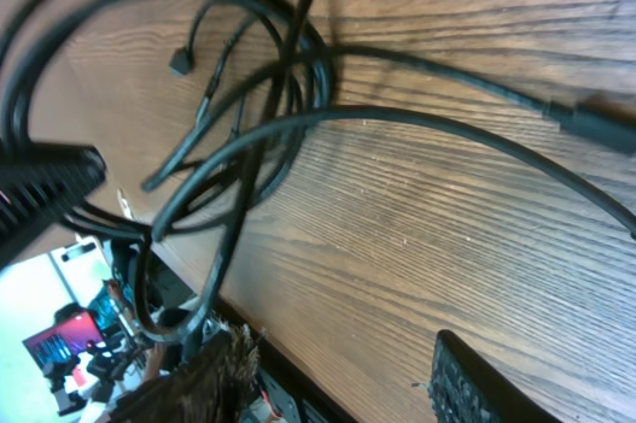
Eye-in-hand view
> How far must I push the gripper forward so the fingertips line up with the dark plug at <181, 65> in cm? No need to be exact. Say it as you would aloud.
twenty-nine centimetres
> What's the left-right and up-down distance between where the gripper is pointing and the dark plug at <181, 65> in cm? No need to be exact. Say it as you would aloud.
fifteen centimetres left, then four centimetres up
